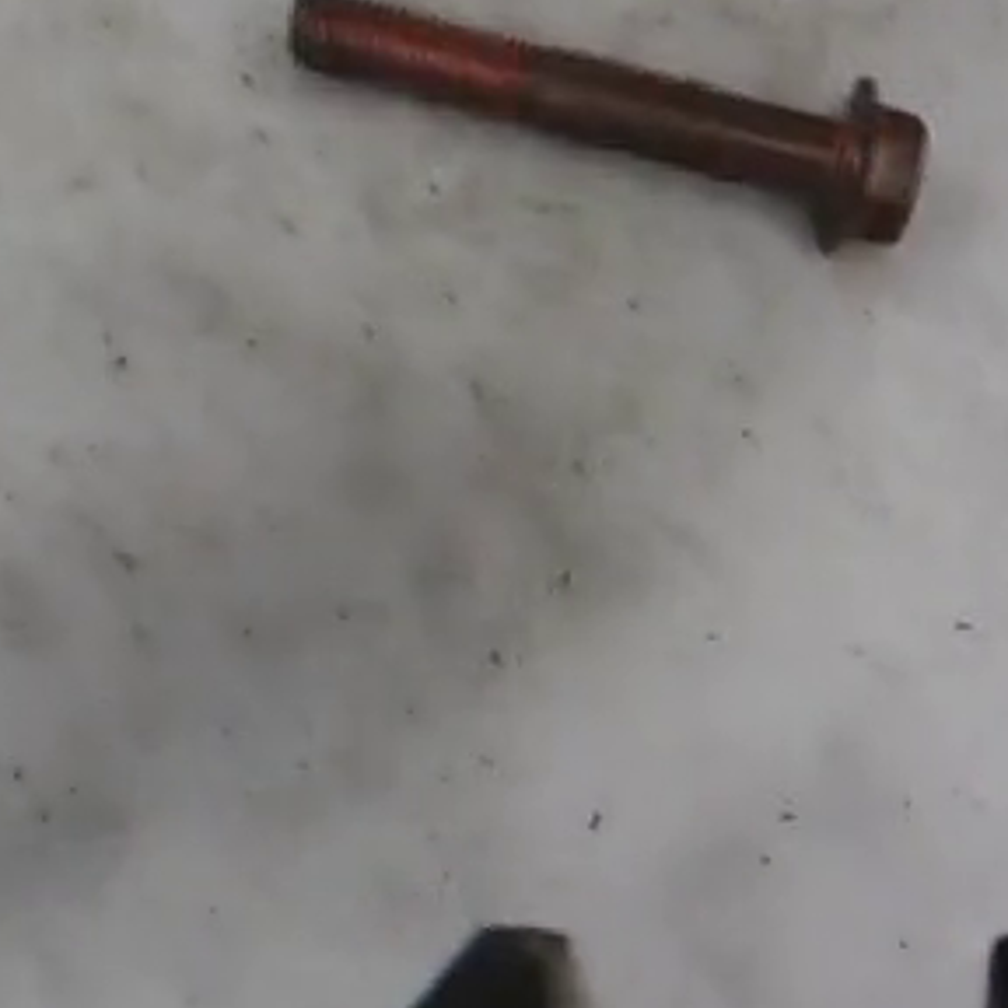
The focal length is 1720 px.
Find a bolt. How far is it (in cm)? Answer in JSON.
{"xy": [614, 106], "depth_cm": 20.1}
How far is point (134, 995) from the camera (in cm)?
18.3
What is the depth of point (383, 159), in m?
0.203
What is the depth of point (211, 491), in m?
0.193
